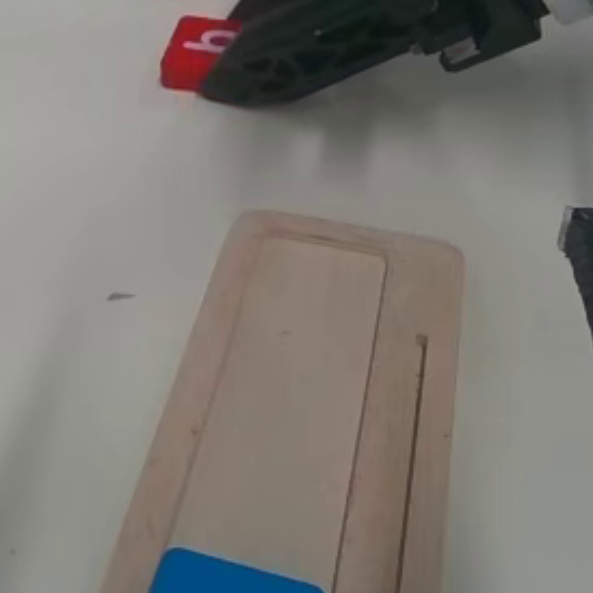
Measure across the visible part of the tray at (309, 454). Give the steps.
True span ≈ 6.0 cm
Endpoints: (153, 443), (447, 464)
Apparent span = √((447 - 153)² + (464 - 443)²) = 295 px
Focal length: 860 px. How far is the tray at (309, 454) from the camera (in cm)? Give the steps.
Distance = focal length · true span / apparent span = 860 · 6.0 / 295 = 17.5 cm
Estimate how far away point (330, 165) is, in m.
0.249
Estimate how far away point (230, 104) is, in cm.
27.1
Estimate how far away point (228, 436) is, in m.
0.180
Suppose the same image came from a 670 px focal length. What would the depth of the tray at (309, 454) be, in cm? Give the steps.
Distance = focal length · true span / apparent span = 670 · 6.0 / 295 = 13.6 cm
